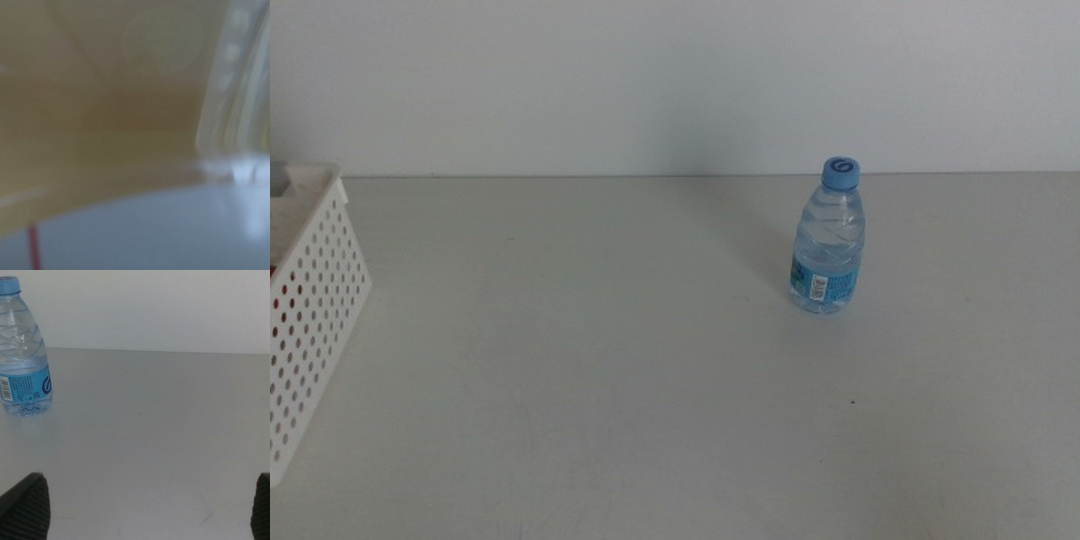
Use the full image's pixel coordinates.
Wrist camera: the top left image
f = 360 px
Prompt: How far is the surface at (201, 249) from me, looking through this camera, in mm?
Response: 116 mm.

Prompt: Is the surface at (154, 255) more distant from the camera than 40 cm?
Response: No.

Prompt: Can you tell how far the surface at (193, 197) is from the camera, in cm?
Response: 23.6 cm.

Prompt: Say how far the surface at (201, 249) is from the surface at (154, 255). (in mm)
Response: 103 mm.

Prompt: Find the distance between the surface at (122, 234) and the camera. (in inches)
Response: 8.6 in.

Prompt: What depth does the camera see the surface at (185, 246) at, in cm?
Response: 21.3 cm.

